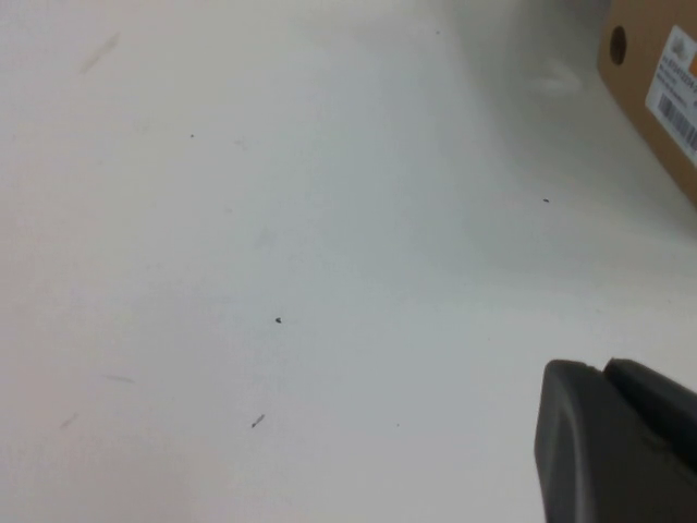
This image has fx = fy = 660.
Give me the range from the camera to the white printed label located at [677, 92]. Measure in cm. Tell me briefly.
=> The camera is separated from the white printed label located at [677, 92] by 37.8 centimetres.
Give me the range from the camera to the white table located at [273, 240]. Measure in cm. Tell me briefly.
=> The camera is separated from the white table located at [273, 240] by 32.3 centimetres.
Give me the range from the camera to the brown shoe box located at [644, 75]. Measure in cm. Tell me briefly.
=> The camera is separated from the brown shoe box located at [644, 75] by 41.4 centimetres.
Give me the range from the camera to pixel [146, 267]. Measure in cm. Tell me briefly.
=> The camera is separated from pixel [146, 267] by 30.3 centimetres.
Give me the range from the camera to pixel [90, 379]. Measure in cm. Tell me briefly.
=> The camera is separated from pixel [90, 379] by 25.5 centimetres.
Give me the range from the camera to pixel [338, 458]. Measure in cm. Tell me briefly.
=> The camera is separated from pixel [338, 458] by 23.6 centimetres.
